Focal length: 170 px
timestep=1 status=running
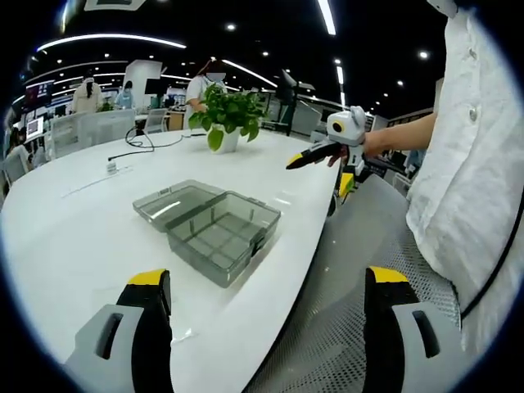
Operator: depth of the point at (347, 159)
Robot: Roughly 357 millimetres.
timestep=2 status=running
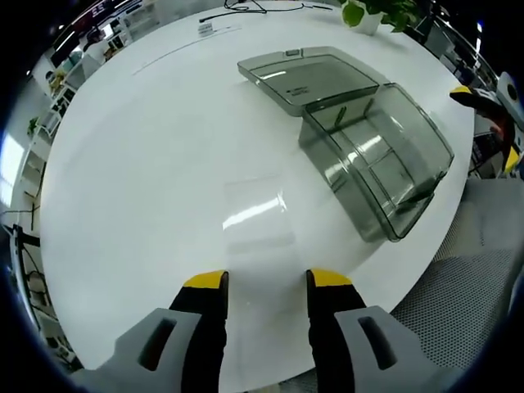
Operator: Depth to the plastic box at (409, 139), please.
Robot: Roughly 160 millimetres.
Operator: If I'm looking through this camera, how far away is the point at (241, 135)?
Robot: Roughly 162 millimetres.
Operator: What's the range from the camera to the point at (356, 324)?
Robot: Roughly 47 millimetres.
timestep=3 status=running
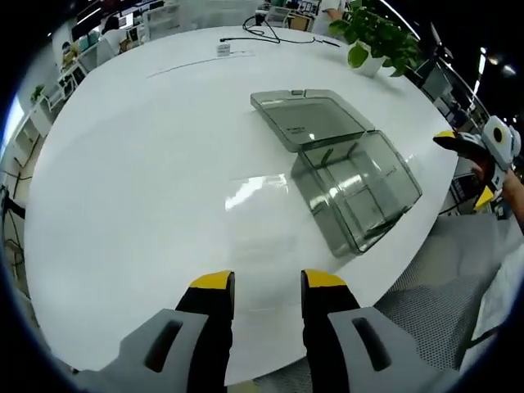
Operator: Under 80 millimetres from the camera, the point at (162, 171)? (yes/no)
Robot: No.
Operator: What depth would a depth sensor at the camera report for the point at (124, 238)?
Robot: Roughly 139 millimetres.
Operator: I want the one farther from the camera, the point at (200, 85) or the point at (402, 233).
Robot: The point at (200, 85).
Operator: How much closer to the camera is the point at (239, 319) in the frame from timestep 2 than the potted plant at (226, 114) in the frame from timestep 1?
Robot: 547 millimetres.
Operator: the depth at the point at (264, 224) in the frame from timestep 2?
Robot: Roughly 136 millimetres.
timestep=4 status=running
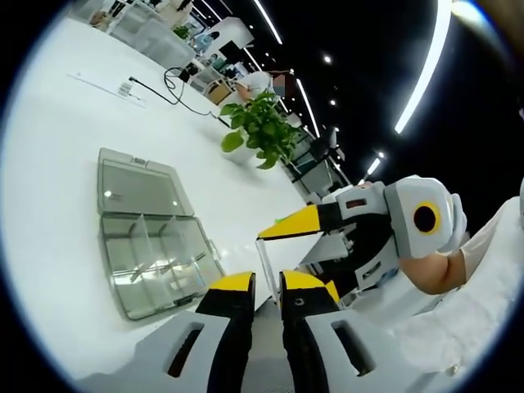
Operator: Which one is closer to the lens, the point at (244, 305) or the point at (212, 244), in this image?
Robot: The point at (244, 305).
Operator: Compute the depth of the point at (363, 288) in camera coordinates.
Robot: Roughly 120 millimetres.
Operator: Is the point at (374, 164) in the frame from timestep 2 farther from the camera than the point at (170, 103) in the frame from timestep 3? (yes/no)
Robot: No.
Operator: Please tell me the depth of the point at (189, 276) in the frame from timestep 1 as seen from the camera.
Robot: Roughly 198 millimetres.
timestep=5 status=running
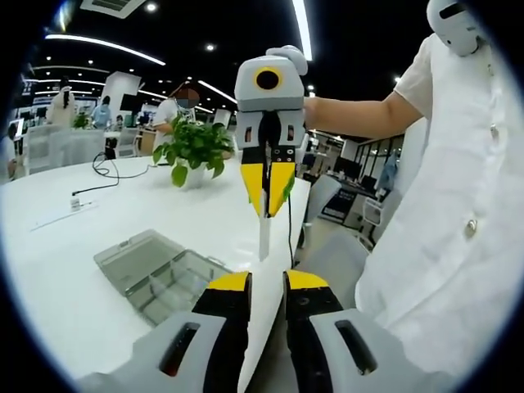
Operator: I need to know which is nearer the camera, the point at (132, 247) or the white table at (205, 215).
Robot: The point at (132, 247).
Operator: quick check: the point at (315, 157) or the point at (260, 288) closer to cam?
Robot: The point at (260, 288).
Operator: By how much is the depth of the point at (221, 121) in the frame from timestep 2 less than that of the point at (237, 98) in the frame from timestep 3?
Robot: 86 millimetres.
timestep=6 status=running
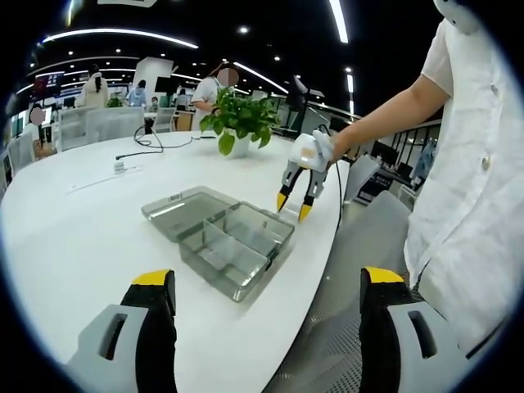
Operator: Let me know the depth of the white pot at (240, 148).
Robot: Roughly 760 millimetres.
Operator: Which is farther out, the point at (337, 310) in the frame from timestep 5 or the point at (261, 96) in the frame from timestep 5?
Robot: The point at (261, 96) in the frame from timestep 5.
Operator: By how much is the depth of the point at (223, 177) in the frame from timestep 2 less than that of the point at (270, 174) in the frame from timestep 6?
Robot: 523 millimetres.
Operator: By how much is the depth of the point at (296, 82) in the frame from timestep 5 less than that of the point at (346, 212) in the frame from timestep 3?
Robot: 37 millimetres.
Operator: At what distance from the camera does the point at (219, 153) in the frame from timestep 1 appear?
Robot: Roughly 735 millimetres.
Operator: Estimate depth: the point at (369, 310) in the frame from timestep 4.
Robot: Roughly 1614 millimetres.
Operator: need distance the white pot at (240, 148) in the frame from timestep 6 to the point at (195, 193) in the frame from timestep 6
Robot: Roughly 451 millimetres.
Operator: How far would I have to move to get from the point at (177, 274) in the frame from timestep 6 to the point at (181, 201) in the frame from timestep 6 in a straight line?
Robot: Roughly 169 millimetres.
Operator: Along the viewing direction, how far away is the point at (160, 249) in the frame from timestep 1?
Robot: Roughly 223 millimetres.
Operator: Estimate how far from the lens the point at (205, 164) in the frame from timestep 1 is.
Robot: Roughly 581 millimetres.
